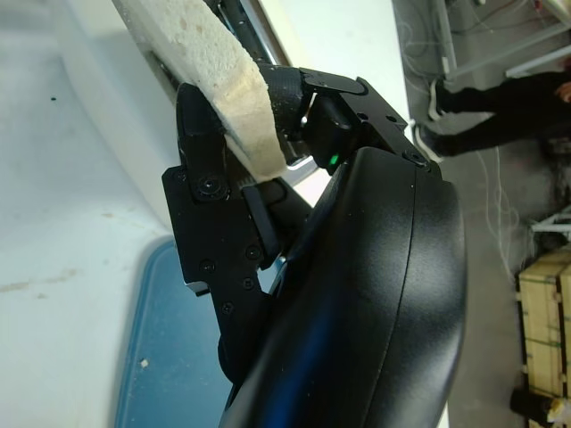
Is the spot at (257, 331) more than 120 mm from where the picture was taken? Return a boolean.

False

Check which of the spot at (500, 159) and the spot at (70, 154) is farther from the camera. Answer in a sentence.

The spot at (500, 159) lies farther out.

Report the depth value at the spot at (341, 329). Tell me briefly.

53 mm or so.

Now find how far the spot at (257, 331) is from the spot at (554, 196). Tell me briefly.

Looks like 3603 mm.

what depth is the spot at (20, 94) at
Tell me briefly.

About 269 mm.

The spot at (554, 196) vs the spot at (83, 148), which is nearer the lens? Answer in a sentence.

The spot at (83, 148) is in front.

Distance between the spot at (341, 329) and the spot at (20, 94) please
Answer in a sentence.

The distance is about 380 mm.

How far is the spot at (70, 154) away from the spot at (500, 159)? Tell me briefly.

About 2720 mm apart.

